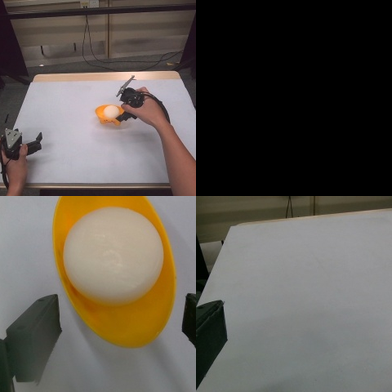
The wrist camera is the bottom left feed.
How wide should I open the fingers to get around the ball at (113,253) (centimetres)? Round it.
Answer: Something like 6 cm.
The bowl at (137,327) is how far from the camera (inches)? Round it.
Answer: It's 4 in away.
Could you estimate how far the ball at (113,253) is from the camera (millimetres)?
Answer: 101 mm or so.
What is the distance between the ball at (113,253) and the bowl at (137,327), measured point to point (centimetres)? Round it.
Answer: It's about 5 cm.
